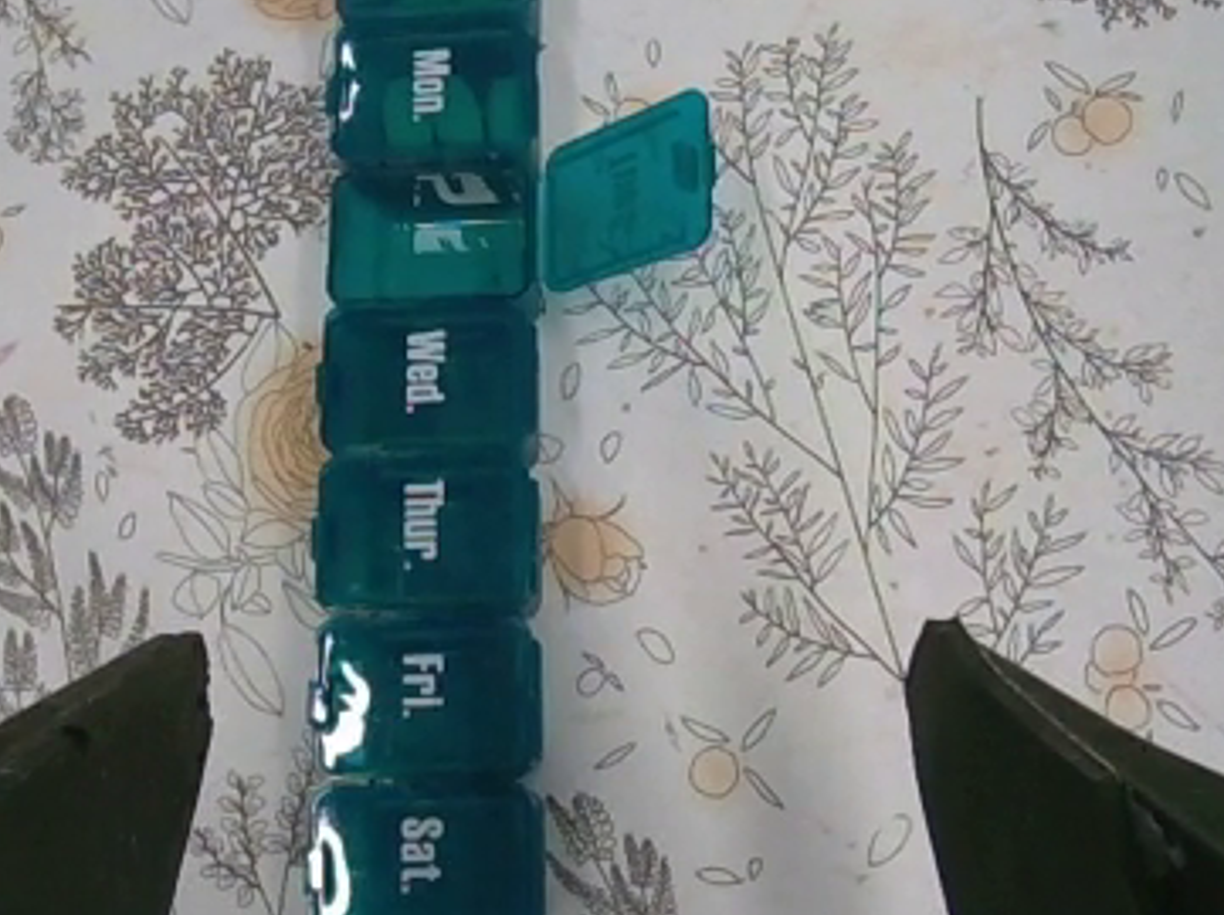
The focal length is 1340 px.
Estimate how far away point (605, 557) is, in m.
0.256
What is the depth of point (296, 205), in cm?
27.6
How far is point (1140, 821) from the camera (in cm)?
9.3
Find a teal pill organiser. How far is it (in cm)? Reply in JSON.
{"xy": [415, 699], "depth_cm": 23.0}
